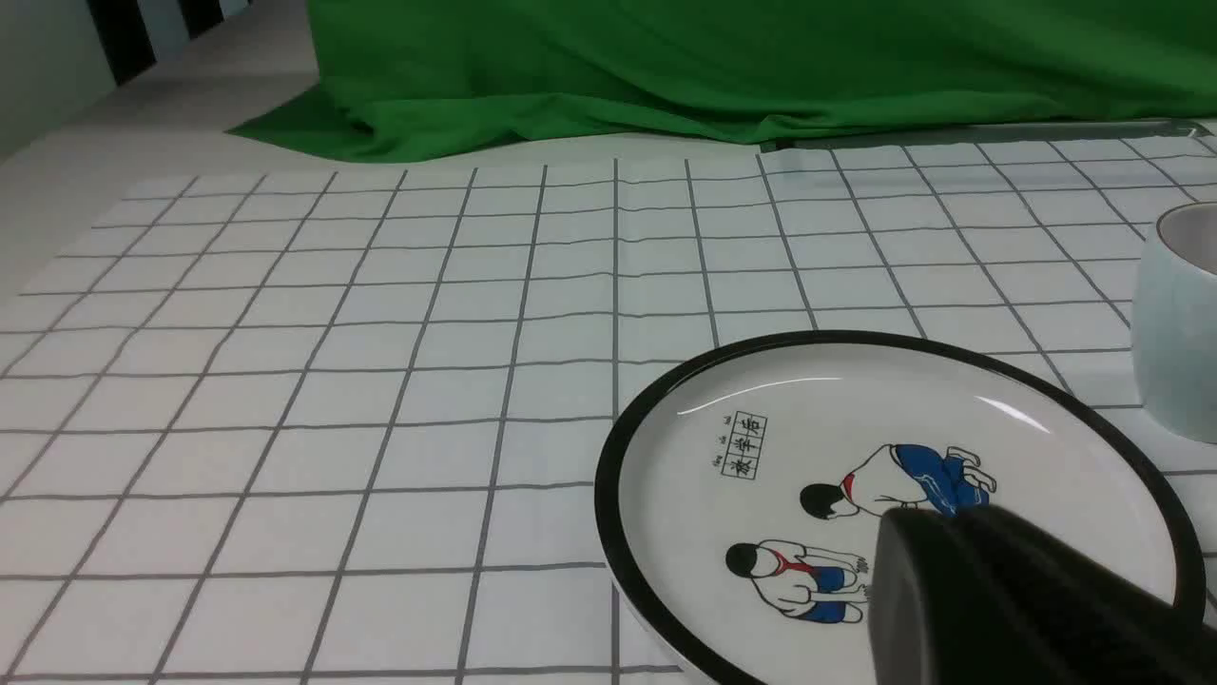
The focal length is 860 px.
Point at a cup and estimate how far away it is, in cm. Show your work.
Position in the image: (1179, 322)
Edge pixels: (1173, 208), (1173, 432)
Apparent span = 432 - 208 = 224 px
Actual span ≈ 8.7 cm
Distance from the camera = focal length · actual span / apparent span = 860 · 8.7 / 224 = 33.4 cm
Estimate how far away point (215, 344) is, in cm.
42.1
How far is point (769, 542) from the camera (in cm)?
29.4
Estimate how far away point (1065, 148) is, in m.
0.567
